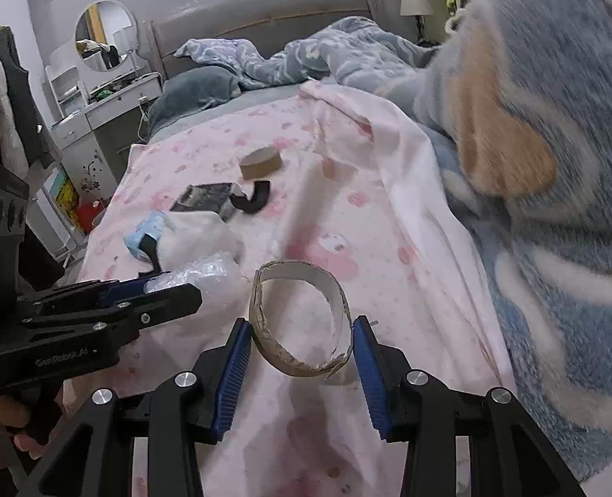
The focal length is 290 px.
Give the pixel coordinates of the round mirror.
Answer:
[105,40]

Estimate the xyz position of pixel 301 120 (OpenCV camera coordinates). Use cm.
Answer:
(-0.9, -23.9, 51.0)

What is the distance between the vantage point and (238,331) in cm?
10.7

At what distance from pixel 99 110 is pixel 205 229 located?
5.477 feet

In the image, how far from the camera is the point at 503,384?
10.3 centimetres

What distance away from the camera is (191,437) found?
6.0 centimetres

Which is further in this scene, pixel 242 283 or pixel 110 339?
pixel 242 283

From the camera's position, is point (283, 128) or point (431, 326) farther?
point (283, 128)

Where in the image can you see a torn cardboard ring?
[300, 319]

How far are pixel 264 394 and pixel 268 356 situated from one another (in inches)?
1.56

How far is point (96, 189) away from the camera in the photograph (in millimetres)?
1450

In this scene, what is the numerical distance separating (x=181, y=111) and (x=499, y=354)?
1167 mm

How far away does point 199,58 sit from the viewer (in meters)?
1.102

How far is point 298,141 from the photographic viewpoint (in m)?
0.403

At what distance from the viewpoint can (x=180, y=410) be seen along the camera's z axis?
2.45 inches

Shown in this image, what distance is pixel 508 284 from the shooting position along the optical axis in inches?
5.01

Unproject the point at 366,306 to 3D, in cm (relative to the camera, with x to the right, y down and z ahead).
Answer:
(3.8, 3.6, 17.7)

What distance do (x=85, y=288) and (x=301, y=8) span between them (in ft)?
6.564

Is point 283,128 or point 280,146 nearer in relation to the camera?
point 280,146
